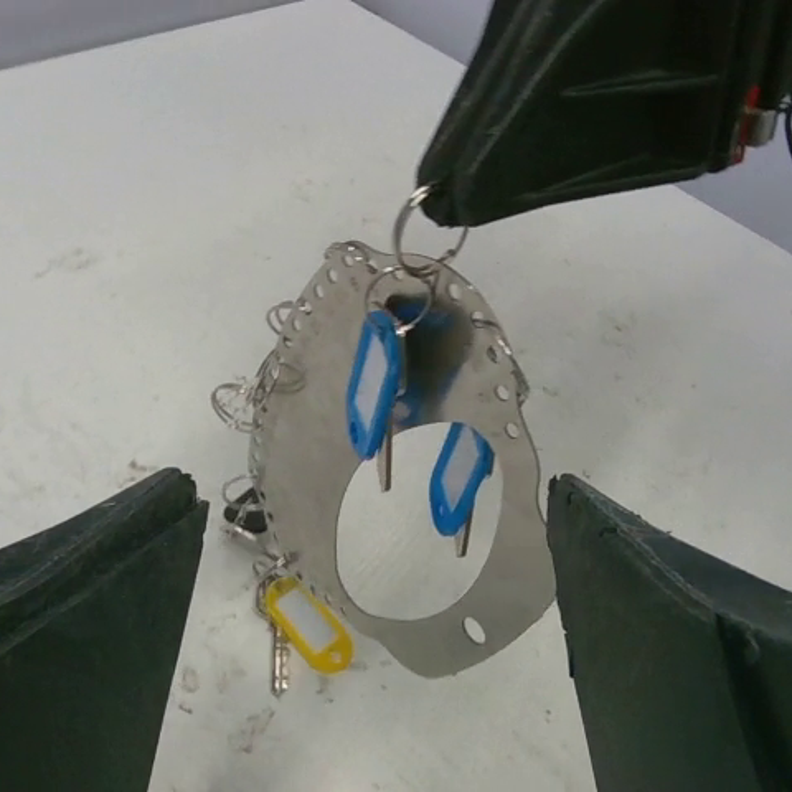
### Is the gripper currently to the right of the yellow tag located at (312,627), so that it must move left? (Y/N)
Y.

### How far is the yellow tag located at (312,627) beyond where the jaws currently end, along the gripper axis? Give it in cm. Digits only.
4.3

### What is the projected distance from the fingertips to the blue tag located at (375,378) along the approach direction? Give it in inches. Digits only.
1.5

